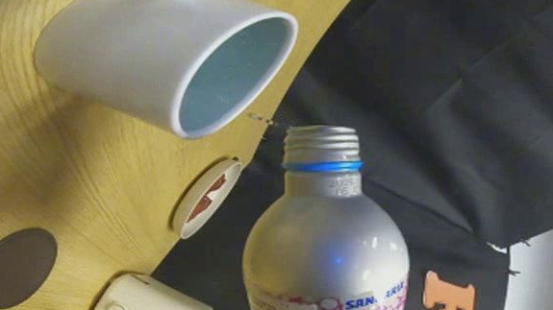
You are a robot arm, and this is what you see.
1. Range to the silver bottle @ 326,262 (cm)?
about 9.1 centimetres
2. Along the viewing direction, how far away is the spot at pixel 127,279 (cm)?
about 40.6 centimetres
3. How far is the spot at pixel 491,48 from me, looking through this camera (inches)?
about 24.8 inches
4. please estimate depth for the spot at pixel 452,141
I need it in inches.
about 33.1 inches
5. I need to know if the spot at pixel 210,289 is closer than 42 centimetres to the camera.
nope
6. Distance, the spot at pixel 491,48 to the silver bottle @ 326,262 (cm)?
about 83.7 centimetres
